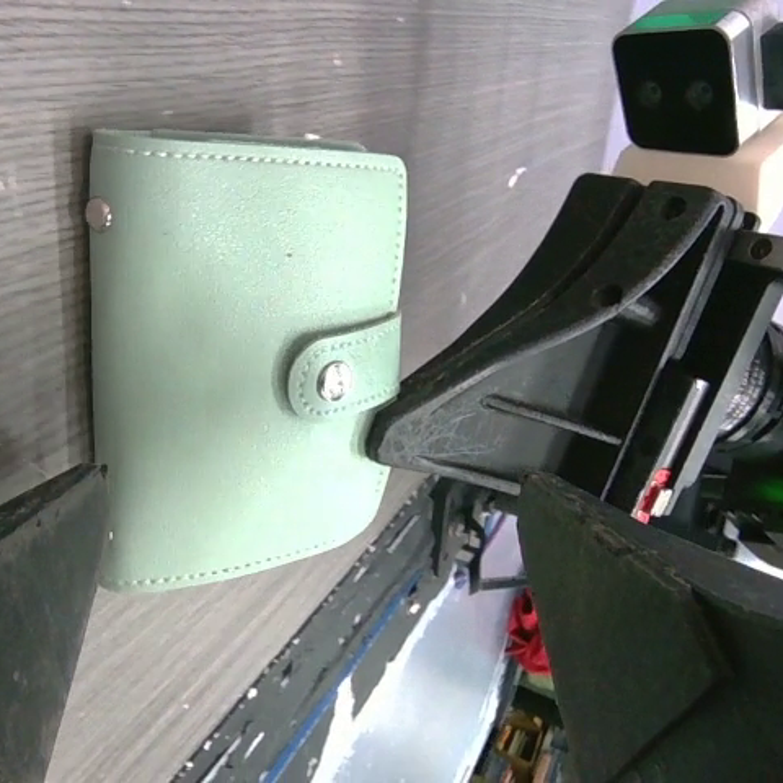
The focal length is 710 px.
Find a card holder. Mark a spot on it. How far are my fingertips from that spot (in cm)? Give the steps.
Where the fingertips would meet: pixel (311, 481), depth ≈ 14.9 cm
Card holder: pixel (248, 227), depth ≈ 14.8 cm
Ahead = object depth - fingertip depth = 14.8 - 14.9 = -0.1 cm
Right of the fingertips ≈ -1.3 cm
Down from the fingertips ≈ -5.3 cm
Total distance = √(ahead² + right² + down²) = √((-0.1)² + (-1.3)² + (-5.3)²) = 5.5 cm
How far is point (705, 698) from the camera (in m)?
0.077
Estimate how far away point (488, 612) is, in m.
0.671
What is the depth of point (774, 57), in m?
0.198
